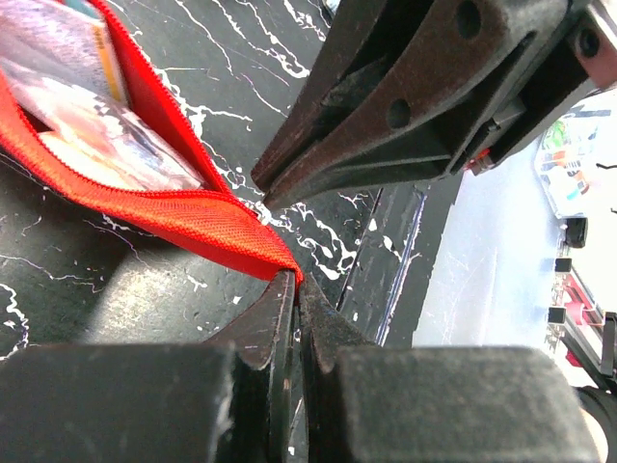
excess range of pixel (437, 291) relative to pixel (473, 138) (inches): 12.9
excess range of pixel (480, 208) relative to pixel (30, 235) (inches): 13.4
excess range of pixel (498, 276) relative to pixel (33, 343) (inches): 14.6
